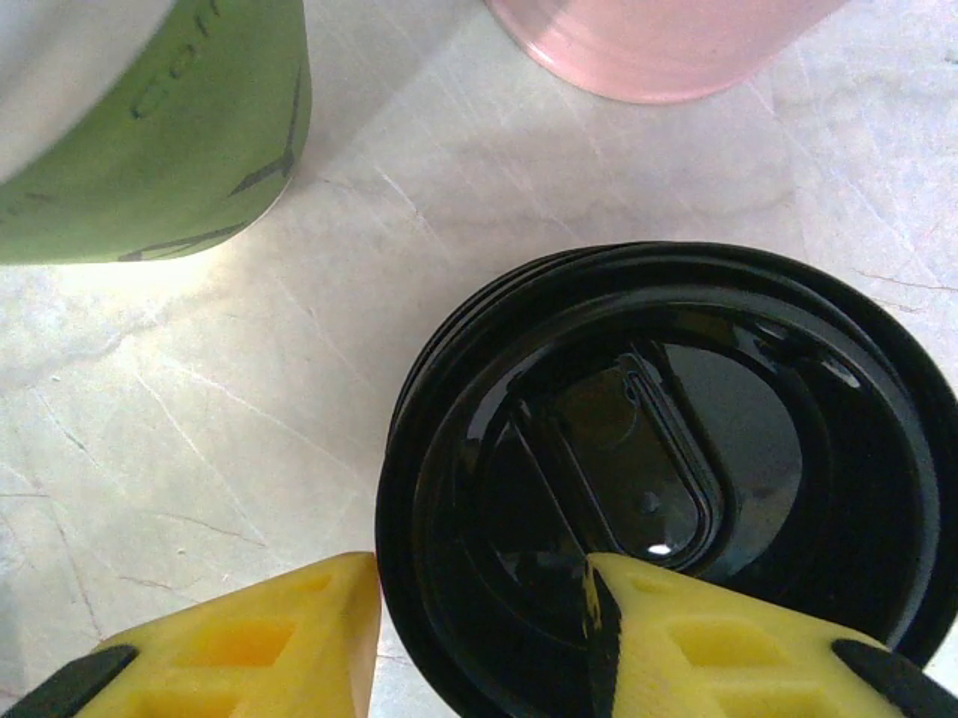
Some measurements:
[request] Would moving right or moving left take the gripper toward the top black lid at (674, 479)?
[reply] Right
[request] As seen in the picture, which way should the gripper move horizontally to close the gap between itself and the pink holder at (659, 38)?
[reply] Right
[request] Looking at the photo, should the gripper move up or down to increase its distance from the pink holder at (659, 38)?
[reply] Down
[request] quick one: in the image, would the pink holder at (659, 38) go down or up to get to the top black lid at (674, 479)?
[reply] Down
